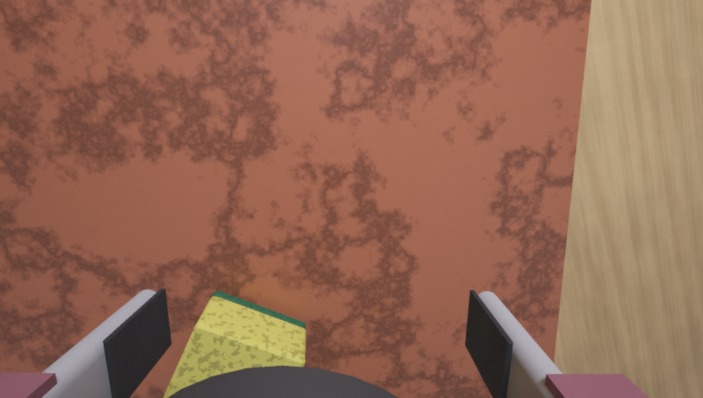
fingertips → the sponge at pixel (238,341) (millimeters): 82
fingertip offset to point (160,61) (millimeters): 89 to the left, 102 up, 83 forward
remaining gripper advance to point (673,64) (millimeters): 114
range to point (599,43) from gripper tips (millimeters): 228
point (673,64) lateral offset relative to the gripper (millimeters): 216 to the right
